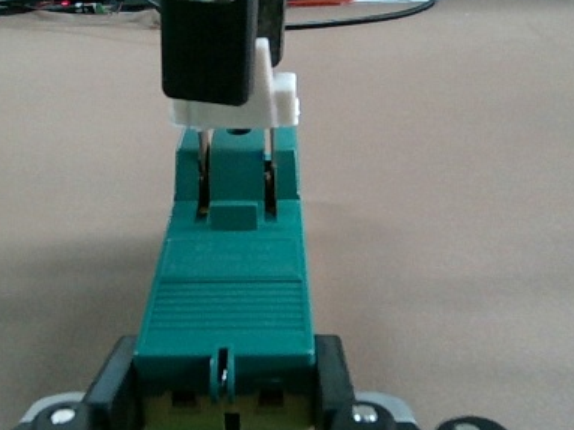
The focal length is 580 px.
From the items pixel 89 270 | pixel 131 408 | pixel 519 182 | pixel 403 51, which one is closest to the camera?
pixel 131 408

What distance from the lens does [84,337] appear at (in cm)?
18.9

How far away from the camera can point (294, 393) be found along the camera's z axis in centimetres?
14.3

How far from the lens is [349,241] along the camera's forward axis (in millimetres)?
230

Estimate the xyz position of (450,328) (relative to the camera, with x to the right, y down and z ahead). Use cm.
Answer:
(5.1, 3.6, 18.7)

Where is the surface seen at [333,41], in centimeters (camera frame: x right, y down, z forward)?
(3.9, -14.8, 48.5)

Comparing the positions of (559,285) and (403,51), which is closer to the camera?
(559,285)

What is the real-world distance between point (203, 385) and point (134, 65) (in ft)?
1.180

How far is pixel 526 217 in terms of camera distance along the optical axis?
0.240 m

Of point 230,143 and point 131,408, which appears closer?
point 131,408

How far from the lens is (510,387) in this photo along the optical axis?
0.166m

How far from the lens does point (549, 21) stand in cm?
50.9

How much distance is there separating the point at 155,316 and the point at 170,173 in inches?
5.90

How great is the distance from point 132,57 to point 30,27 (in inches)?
7.37

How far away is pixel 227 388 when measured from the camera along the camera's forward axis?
13.7cm

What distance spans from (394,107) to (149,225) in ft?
0.581

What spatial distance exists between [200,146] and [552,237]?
14.0 centimetres

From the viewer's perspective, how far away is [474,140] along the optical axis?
30.6cm

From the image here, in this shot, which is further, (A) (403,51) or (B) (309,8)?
(B) (309,8)

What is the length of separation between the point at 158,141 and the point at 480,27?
329 millimetres

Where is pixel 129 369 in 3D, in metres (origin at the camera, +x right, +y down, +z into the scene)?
(-0.038, 0.037, 0.141)

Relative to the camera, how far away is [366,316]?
193 millimetres

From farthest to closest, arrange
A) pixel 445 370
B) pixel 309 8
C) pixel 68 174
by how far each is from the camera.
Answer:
pixel 309 8 → pixel 68 174 → pixel 445 370
